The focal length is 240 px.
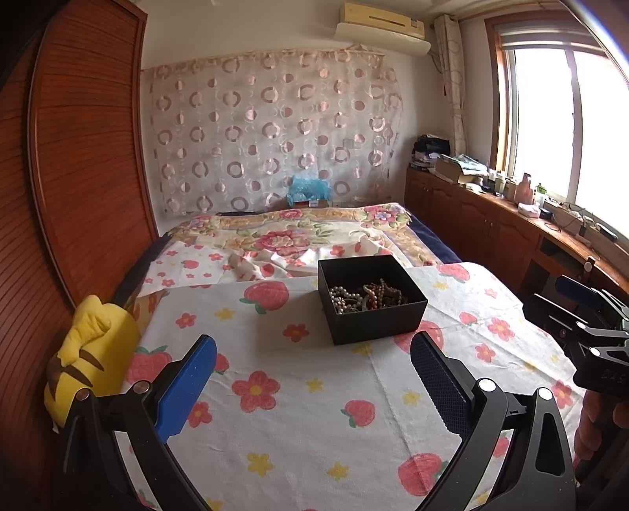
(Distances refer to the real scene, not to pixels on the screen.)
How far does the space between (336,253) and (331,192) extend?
1.235m

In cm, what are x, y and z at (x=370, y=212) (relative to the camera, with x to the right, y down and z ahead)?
(35.2, -33.7, 144.9)

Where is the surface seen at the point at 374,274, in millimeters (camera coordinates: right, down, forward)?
(101, 12, 393)

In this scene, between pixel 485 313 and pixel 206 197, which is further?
pixel 206 197

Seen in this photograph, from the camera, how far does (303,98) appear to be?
1656 millimetres

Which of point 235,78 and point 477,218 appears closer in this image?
point 477,218

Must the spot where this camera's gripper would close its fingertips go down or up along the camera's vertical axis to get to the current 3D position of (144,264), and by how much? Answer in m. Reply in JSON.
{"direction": "up", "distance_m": 0.047}

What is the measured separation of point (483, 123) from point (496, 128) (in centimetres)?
15.6

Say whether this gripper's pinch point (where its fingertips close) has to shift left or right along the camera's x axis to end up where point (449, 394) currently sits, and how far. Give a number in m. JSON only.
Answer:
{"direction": "right", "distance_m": 0.048}

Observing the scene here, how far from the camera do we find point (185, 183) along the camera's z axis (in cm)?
183.5

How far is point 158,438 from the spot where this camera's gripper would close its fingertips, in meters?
0.098

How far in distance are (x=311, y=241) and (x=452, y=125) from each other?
1729 millimetres

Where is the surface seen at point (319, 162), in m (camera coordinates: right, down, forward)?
(0.043, -0.921, 2.000)

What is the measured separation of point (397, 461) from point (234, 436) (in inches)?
6.42

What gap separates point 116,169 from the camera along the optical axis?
2.364 ft

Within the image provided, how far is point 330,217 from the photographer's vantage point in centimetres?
140.8

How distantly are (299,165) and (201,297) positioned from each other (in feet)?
6.103

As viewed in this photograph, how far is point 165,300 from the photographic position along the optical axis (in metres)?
0.369

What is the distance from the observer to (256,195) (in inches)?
79.90

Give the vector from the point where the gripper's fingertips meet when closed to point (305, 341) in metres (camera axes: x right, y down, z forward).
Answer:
(-0.011, 0.063, 0.178)

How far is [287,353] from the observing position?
0.292m

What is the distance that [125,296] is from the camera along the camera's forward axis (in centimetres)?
67.9

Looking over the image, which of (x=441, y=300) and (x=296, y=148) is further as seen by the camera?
(x=296, y=148)

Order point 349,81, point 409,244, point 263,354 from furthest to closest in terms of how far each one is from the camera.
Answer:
point 349,81, point 409,244, point 263,354

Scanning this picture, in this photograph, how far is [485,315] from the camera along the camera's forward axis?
1.093 ft

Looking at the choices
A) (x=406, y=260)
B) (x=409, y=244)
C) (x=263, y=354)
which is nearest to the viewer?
(x=263, y=354)

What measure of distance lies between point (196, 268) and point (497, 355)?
38.92 inches
